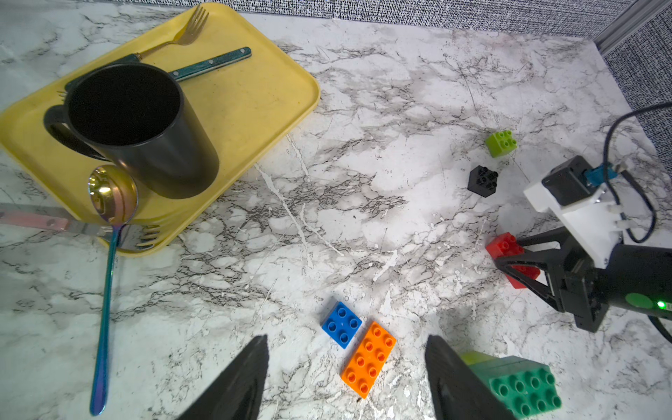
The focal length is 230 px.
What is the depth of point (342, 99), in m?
0.342
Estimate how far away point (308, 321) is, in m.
0.252
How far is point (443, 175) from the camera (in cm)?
33.9
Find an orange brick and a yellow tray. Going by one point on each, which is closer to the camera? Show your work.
Orange brick: at (365, 366), depth ~ 24.1 cm
Yellow tray: at (250, 99), depth ~ 30.9 cm
Depths: 24.1 < 30.9
Answer: orange brick
